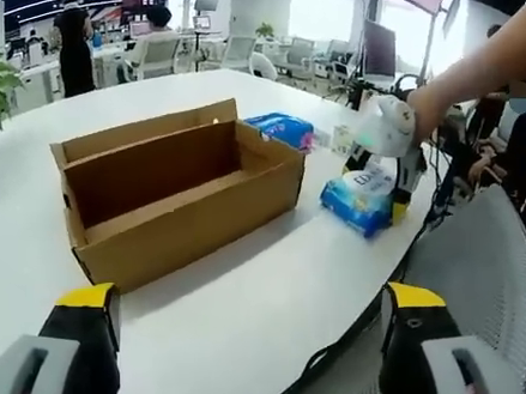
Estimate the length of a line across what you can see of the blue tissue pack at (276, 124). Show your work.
True span ≈ 12.8 cm
Opposite edges: (254, 116), (311, 139)
Span in pixels = √((311 − 254)² + (139 − 116)²) = 61 px
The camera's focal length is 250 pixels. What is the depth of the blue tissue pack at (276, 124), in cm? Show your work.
Distance from the camera = focal length × true span ÷ span in pixels = 250 × 12.8 ÷ 61 = 52.5 cm
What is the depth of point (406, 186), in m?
0.307
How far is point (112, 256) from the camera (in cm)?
19.9
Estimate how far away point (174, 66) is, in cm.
248.2
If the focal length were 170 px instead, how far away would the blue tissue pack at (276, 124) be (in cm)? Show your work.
Distance from the camera = focal length × true span ÷ span in pixels = 170 × 12.8 ÷ 61 = 35.7 cm
